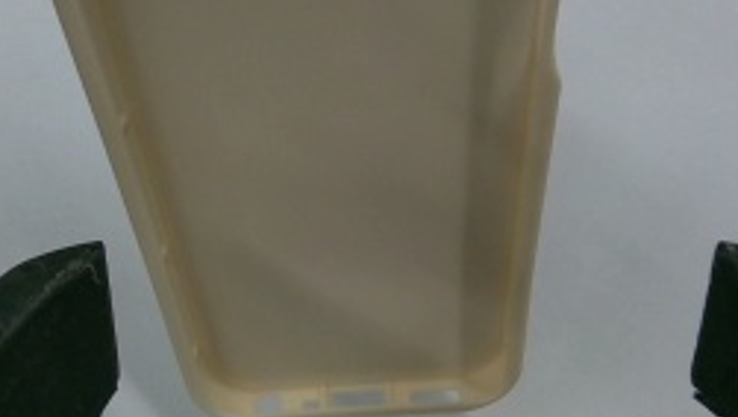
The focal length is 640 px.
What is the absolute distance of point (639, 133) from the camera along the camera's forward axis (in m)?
0.26

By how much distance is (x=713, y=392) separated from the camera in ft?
0.28

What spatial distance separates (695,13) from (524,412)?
0.22 meters

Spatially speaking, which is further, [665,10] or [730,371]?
[665,10]

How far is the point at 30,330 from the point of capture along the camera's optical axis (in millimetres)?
68

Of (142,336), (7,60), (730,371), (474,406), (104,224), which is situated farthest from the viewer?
(7,60)

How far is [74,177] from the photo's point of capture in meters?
0.26

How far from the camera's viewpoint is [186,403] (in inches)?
7.55

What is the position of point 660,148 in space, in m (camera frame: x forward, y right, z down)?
(0.250, 0.112, -0.023)

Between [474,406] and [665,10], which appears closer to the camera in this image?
[474,406]

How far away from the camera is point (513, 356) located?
0.609 ft

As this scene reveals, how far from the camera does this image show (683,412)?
0.603 feet

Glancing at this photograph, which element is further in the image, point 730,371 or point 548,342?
point 548,342

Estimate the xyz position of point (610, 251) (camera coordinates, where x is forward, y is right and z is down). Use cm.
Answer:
(22.1, 8.2, 1.5)

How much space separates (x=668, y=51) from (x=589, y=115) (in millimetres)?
59

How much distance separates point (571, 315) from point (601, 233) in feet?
0.12

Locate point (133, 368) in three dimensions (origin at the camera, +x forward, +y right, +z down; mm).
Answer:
(201, -75, 51)

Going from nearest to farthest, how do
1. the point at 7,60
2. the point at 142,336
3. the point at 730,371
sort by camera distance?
the point at 730,371 → the point at 142,336 → the point at 7,60

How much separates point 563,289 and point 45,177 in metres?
0.20

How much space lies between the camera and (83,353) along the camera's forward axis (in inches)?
3.07

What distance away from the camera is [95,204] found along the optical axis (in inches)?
9.64

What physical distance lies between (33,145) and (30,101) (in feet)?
0.10
